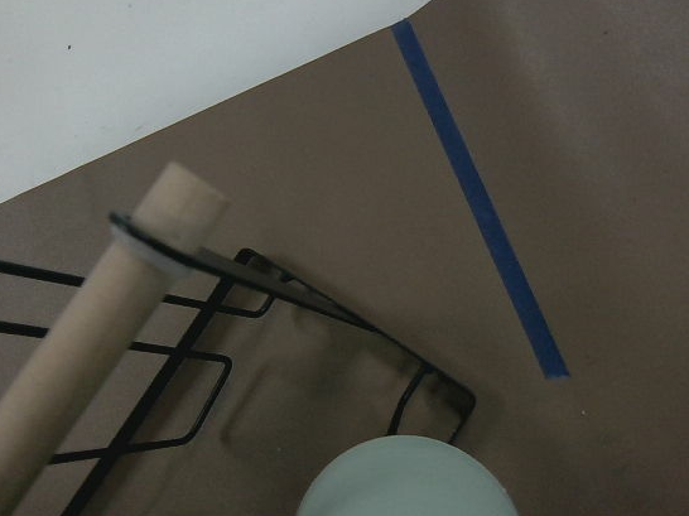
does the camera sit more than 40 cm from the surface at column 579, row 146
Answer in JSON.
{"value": false}
